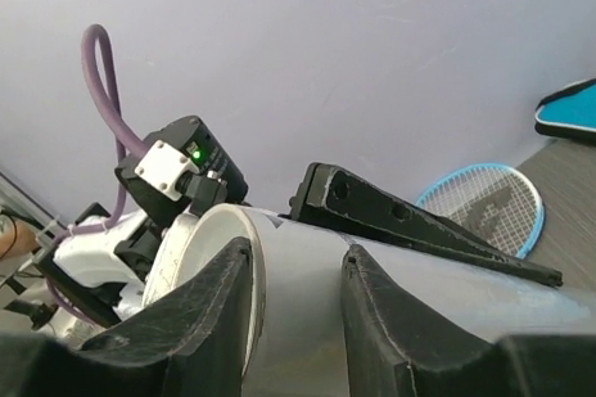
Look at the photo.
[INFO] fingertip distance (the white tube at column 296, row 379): 0.035 meters.
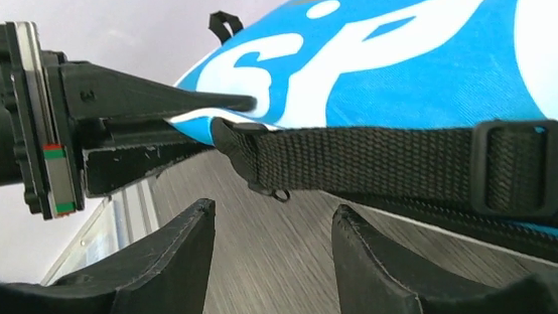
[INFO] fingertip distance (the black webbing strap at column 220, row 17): 0.190 meters.
